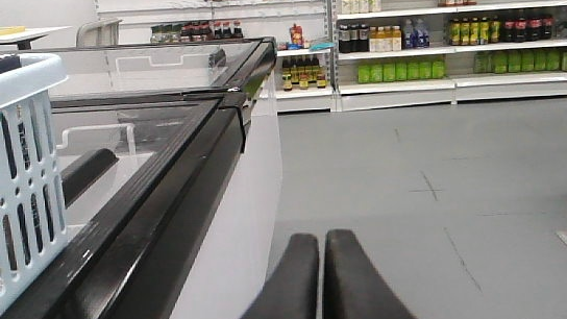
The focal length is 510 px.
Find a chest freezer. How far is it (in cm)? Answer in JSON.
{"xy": [155, 169], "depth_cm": 57.8}
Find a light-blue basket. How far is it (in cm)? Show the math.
Pixel: (25, 175)
Endpoints: (35, 54), (35, 279)
Apparent span = 279 - 54 = 225 px
Physical span ≈ 16.2 cm
Depth = focal length * physical span / apparent span = 510 * 16.2 / 225 = 36.7 cm
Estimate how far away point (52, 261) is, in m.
0.39
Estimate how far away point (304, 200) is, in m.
2.48
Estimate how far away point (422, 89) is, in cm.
396.8
